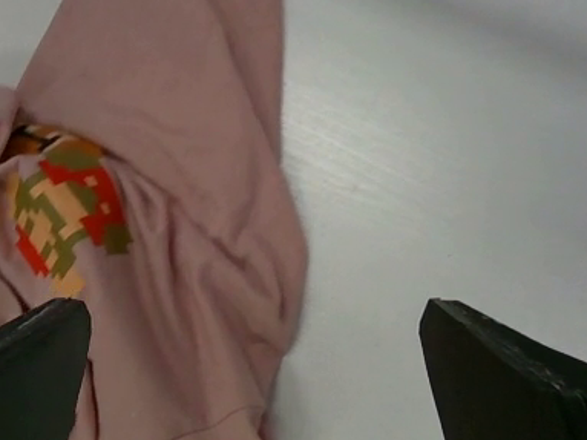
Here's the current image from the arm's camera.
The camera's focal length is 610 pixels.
The spot at pixel (177,410) — depth (cm)? Number only.
=> 32.7
What depth would a depth sensor at the camera report for the spot at pixel (534,345) (cm)? Number only.
=> 10.7
depth of the spot at pixel (150,170)
In cm, please. Number only.
=> 40.8
